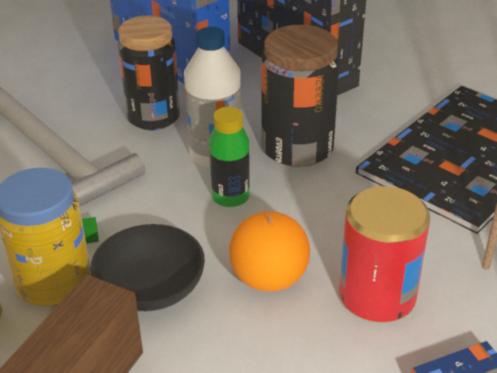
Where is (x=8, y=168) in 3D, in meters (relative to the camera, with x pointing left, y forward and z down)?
(0.280, 0.957, -0.021)

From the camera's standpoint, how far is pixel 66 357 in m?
0.639

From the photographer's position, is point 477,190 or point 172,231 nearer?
point 172,231

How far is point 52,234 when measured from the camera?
0.729 metres

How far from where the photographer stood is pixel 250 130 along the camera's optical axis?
1012 millimetres

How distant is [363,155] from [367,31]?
0.998 feet

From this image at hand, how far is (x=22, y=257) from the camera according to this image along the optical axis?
0.742 m

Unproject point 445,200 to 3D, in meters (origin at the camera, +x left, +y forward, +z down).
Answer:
(-0.213, 0.888, 0.015)

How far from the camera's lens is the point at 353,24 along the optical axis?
1017 mm

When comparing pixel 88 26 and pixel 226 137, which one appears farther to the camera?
pixel 88 26

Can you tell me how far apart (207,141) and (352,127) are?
0.195 metres

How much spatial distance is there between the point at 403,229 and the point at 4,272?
39.9 centimetres

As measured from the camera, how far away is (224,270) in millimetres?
822

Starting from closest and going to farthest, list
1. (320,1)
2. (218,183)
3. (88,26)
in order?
(218,183)
(320,1)
(88,26)

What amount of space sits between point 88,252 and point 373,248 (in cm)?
30.5

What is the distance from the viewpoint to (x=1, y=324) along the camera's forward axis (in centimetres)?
77.0

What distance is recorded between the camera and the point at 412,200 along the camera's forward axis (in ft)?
2.404

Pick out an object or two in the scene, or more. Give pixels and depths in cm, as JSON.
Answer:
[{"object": "hammer", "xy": [69, 157], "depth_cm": 93.1}, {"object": "bowl", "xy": [151, 264], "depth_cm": 82.4}]
